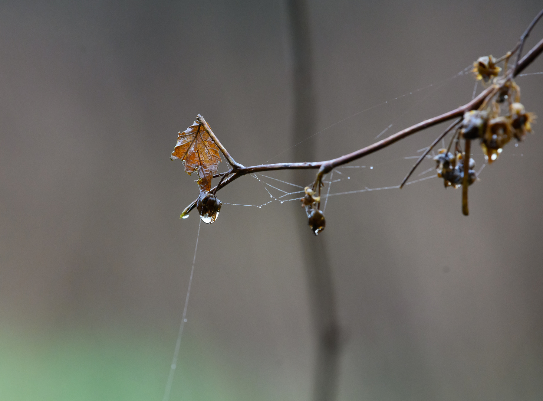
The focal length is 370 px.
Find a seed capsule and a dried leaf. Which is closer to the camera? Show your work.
Seed capsule: pixel (496, 137), depth ≈ 6.5 cm
Dried leaf: pixel (197, 153), depth ≈ 8.8 cm
Depths: 6.5 < 8.8
Answer: seed capsule
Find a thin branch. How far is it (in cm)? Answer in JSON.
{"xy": [429, 150], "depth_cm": 7.5}
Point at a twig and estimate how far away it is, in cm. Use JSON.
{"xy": [466, 176], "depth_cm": 7.1}
